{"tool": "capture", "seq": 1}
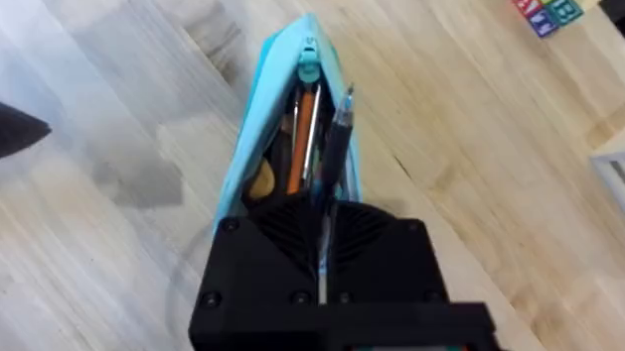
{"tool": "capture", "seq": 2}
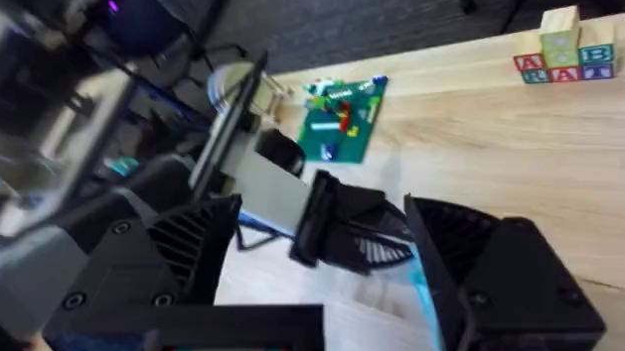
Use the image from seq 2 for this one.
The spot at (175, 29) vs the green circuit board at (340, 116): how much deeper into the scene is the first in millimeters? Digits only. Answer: 2400
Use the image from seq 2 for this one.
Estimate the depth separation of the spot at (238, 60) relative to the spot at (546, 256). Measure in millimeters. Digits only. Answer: 2937
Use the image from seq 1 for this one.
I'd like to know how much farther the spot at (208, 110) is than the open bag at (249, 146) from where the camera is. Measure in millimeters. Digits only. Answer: 107
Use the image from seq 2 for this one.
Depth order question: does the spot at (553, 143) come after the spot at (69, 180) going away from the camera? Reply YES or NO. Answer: NO
